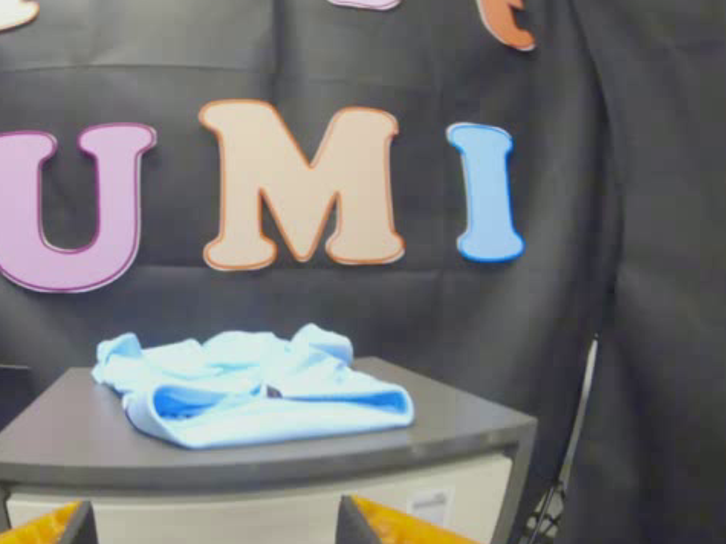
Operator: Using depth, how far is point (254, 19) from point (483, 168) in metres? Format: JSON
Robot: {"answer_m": 0.517}
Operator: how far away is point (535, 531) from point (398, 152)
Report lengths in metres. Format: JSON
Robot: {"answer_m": 1.092}
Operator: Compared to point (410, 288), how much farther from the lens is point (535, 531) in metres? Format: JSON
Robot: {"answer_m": 0.229}
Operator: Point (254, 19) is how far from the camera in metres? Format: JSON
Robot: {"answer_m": 0.768}
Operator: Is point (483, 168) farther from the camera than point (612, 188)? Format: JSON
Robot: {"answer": false}
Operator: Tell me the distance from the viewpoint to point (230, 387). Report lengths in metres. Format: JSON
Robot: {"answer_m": 0.354}
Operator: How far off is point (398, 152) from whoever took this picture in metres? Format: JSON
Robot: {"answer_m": 0.856}
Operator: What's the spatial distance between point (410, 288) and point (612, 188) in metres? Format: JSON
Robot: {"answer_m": 0.620}
